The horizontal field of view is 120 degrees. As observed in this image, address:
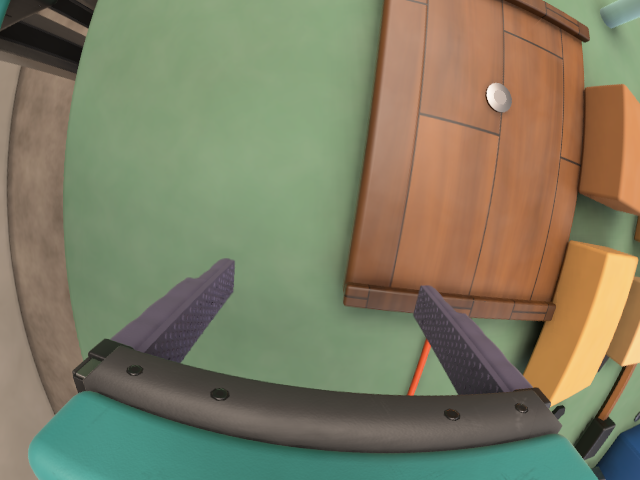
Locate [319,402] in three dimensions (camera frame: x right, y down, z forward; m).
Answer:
(0.000, 0.040, 0.067)

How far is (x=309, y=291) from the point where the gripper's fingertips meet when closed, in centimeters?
8.7

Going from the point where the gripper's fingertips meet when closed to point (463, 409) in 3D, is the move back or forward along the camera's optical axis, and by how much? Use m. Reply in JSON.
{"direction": "back", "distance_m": 0.139}

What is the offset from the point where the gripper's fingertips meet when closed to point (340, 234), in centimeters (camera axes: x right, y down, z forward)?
(1.4, -3.9, 7.2)

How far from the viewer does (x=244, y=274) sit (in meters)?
0.29

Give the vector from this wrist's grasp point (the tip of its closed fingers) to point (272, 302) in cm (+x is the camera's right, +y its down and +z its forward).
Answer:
(-5.1, 2.7, 8.7)

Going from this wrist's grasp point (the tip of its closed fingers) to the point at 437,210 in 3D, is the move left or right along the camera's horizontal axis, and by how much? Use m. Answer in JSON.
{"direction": "right", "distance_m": 0.096}

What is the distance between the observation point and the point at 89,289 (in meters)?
0.30

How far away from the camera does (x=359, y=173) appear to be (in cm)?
26.6

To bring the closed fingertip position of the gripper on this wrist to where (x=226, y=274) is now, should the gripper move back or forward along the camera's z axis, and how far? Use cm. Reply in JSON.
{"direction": "back", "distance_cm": 2.3}

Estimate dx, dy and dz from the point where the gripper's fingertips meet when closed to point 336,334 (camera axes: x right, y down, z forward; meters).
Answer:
(0.012, 0.062, 0.094)

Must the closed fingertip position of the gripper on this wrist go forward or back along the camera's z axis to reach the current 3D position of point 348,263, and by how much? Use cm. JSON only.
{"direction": "forward", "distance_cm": 5.7}

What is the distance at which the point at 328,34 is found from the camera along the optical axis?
0.24m

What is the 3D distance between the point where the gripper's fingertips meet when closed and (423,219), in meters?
0.11

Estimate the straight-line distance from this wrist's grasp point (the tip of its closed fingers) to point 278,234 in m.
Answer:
0.09

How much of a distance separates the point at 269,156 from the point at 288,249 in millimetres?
87

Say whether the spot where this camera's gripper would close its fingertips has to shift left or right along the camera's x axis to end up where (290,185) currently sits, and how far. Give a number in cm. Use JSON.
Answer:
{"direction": "left", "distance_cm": 3.1}

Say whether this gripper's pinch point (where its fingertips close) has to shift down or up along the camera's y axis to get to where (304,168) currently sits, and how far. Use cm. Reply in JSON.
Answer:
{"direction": "up", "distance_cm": 9.7}

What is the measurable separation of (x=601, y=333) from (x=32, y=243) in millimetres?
1973

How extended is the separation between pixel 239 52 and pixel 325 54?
8.1 centimetres
